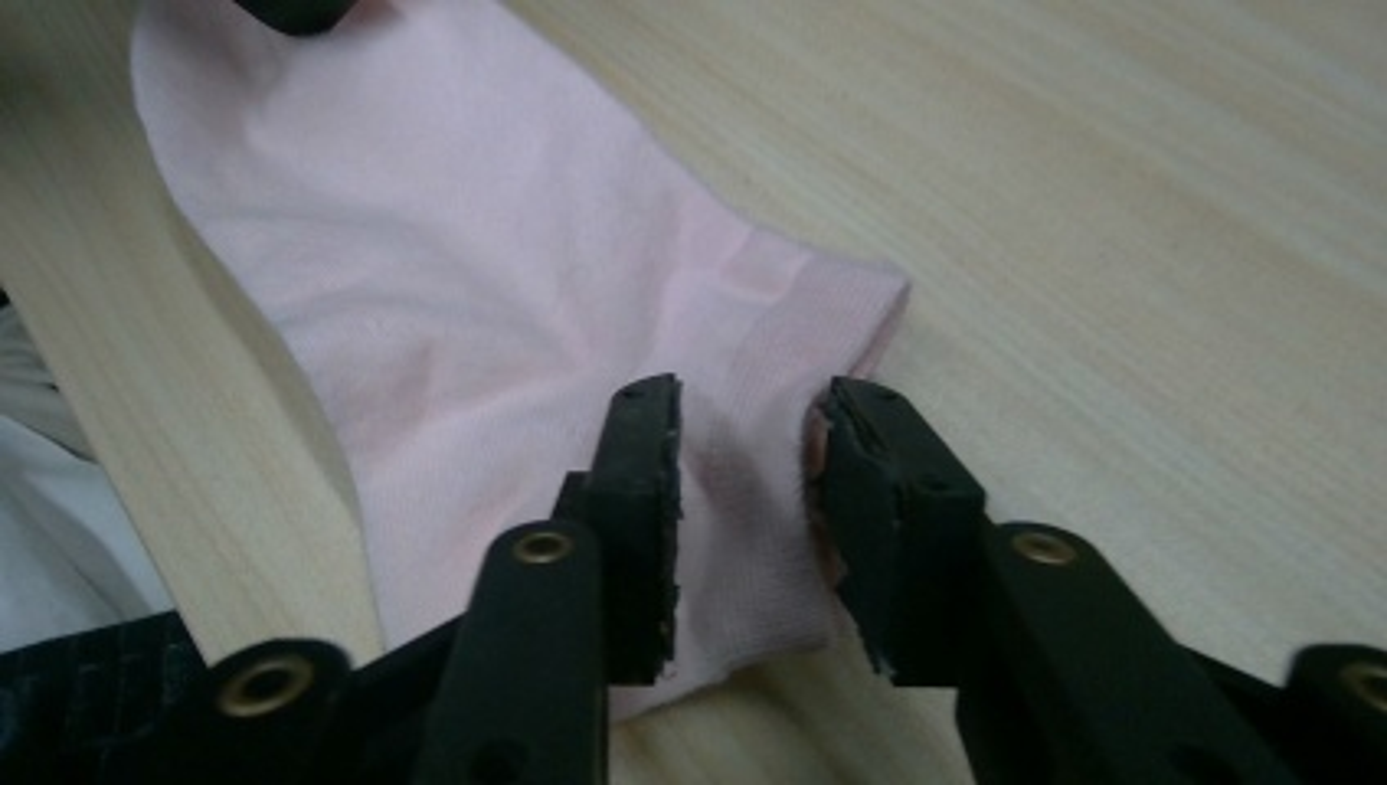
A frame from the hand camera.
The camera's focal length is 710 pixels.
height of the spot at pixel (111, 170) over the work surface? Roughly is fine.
About 0 centimeters.

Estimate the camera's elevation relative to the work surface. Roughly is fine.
About 12 centimeters.

